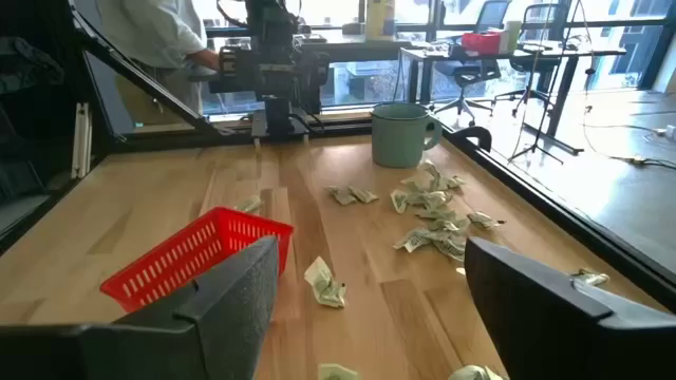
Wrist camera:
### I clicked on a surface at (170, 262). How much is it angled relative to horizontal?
81 deg

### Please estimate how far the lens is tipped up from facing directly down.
60 deg

